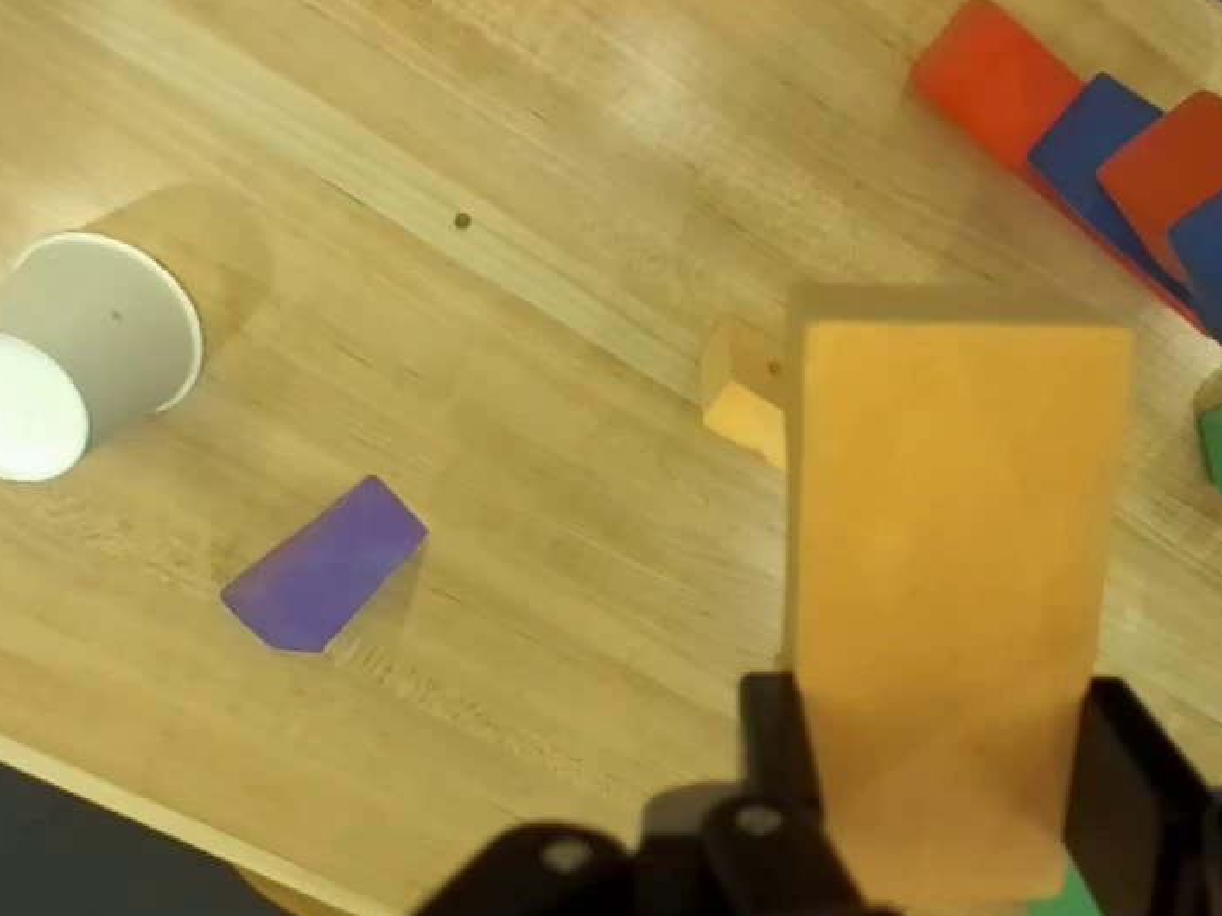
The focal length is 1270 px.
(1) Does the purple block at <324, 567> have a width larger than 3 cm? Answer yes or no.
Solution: yes
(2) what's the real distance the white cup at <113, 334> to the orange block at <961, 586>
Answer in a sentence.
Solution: The vector from the white cup to the orange block at <961, 586> has a length of 42.1 cm.
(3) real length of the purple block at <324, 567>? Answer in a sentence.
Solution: In real life, the purple block at <324, 567> is about 9.0 cm long.
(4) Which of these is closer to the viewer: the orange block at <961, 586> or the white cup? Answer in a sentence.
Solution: Of the orange block at <961, 586> and the white cup, nearest the camera position is the orange block.
